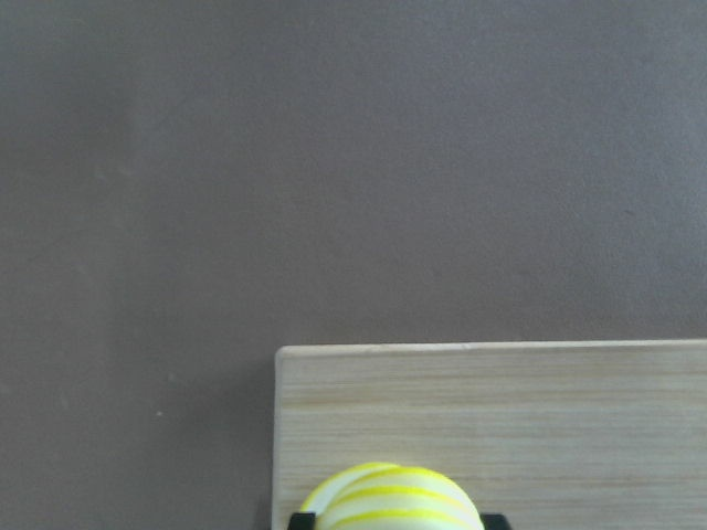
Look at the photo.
**what depth is the point at (70,438) at
Measure in inches. Round it. Say it as you would aloud.**
Eight inches

**Tell me how far into the scene the point at (120,49) sits, measured from the camera. Measure in inches. Round it. Say it as you would aloud.**
Nine inches

**The point at (239,114) — depth in inches? Round it. Say it as you would aloud.**
Eight inches

**depth from camera for the point at (541,509)
Measure in inches. Round it. Say it as you would aloud.**
Six inches

**The point at (518,152) and the point at (657,440): which one is nearer to the camera?**
The point at (657,440)

**distance camera the point at (443,329)
Measure in inches. Round it. Say it as you would aloud.**
Eight inches

**I'm wondering how far the point at (239,114) is from the point at (657,440). Measure in inches. Round it. Say it as you would aloud.**
Eight inches

